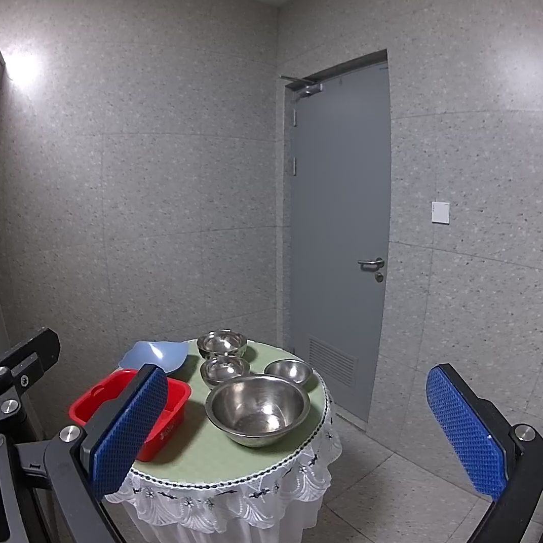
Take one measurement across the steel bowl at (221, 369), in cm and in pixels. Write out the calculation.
True span: about 11.9 cm
Edges: (201, 377), (244, 359)
Apparent span = sqrt((244 - 201)^2 + (377 - 359)^2) = 47 px
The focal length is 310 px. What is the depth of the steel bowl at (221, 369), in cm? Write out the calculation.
Depth = focal length * true span / apparent span = 310 * 11.9 / 47 = 78.5 cm
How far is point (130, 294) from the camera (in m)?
1.501
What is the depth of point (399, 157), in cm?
120.0
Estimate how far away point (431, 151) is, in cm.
106.8
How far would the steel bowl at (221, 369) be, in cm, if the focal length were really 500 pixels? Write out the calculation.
Depth = focal length * true span / apparent span = 500 * 11.9 / 47 = 126.6 cm
